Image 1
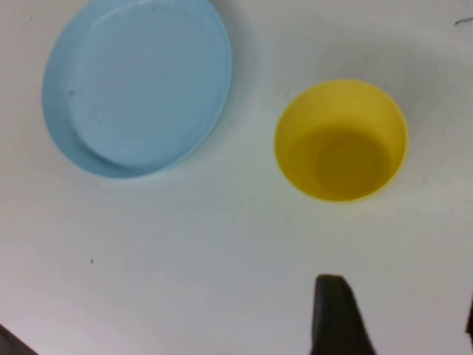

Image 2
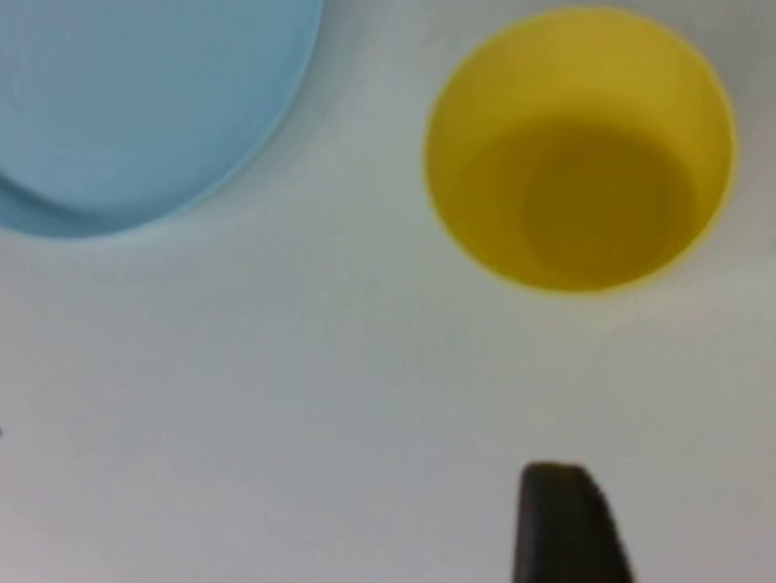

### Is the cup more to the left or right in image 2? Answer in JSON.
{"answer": "right"}

